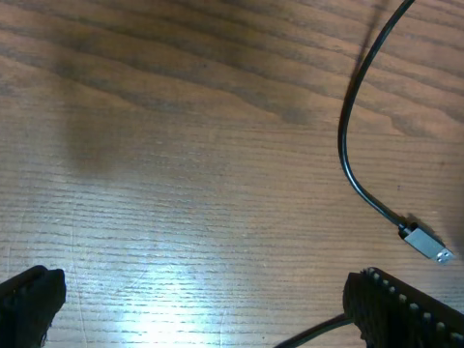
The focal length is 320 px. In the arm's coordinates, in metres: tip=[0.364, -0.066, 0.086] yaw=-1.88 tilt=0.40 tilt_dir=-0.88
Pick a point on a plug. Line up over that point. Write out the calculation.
Plug: at (420, 237)
Spot straight below the gripper: (169, 212)
Gap right in the picture ≈ 0.171 m
Gap up in the picture ≈ -0.023 m
Picture right, in the arm's axes = (cos(yaw), sin(yaw)) = (cos(-1.88), sin(-1.88)) = (-0.304, -0.953)
Picture up, in the arm's axes = (-sin(yaw), cos(yaw)) = (0.953, -0.304)
Move = gap right × picture right + gap up × picture up = 0.171 × (-0.304, -0.953) + (-0.023) × (0.953, -0.304) = (-0.074, -0.156) m
Goal = tip + move = (0.364, -0.066) + (-0.074, -0.156) = (0.290, -0.222) m
Length of the move = √((-0.074)² + (-0.156)²) = 0.173 m
Lined up already (within 0.02 m)? 0.173 ≥ 0.02, so no
